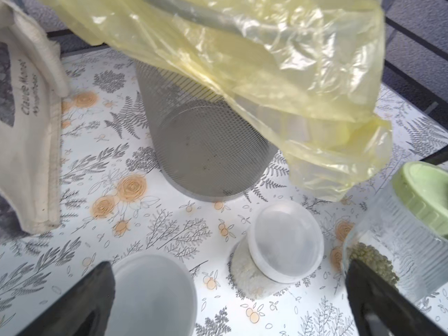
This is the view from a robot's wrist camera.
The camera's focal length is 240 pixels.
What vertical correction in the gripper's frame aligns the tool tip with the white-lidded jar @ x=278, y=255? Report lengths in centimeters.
It's 8.7 centimeters down.

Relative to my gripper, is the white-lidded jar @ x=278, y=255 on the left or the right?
Confirmed: right.

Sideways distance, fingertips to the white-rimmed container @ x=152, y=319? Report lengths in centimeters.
Approximately 3.8 centimeters to the left.

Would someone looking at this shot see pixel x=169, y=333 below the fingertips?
Yes.

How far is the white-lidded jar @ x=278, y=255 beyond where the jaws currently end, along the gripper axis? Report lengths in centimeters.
7.5 centimeters or so.

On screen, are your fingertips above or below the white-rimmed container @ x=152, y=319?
In the camera image, the fingertips are above the white-rimmed container @ x=152, y=319.

